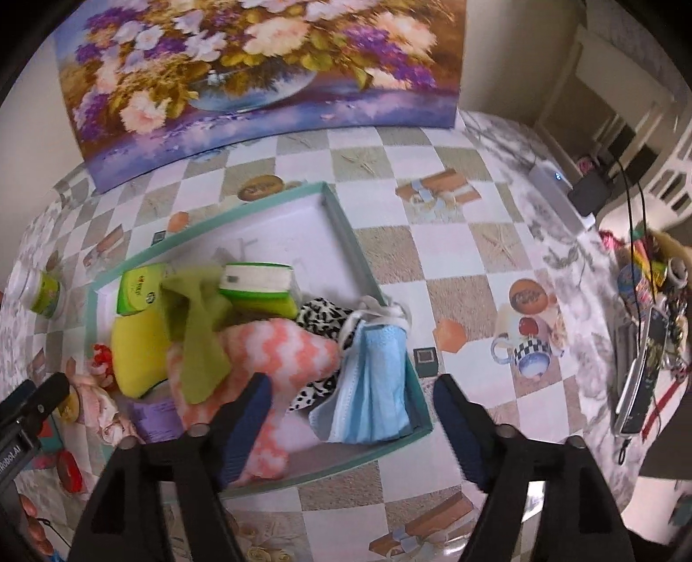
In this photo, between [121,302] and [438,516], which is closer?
[438,516]

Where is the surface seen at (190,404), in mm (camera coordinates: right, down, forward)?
(-98, 75, 134)

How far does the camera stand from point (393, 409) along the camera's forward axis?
166 millimetres

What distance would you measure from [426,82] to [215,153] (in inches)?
11.95

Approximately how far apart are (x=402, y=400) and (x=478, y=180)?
0.272 meters

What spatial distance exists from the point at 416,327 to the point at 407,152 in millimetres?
219

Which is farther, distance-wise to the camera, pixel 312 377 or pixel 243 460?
pixel 312 377

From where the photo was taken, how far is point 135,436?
0.137 m

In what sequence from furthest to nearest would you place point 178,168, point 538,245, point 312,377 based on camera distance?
point 178,168 > point 538,245 > point 312,377

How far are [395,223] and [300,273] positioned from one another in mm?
106

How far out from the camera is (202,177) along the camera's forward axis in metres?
0.295

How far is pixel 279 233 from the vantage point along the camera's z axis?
0.831 feet

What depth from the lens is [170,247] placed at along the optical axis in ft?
0.749

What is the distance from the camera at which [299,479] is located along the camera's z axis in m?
0.152

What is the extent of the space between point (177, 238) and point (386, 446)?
26.0 cm

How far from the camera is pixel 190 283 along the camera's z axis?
137 mm

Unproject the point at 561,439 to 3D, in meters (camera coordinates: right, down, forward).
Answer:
(0.218, 0.153, 0.169)

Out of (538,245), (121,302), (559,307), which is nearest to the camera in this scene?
(121,302)

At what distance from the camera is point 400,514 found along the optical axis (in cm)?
15.3

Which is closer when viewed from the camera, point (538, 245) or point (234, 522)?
point (234, 522)

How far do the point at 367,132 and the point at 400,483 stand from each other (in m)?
0.394

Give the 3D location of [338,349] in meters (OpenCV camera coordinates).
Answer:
(-0.005, 0.042, 0.164)

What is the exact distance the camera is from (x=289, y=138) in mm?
320
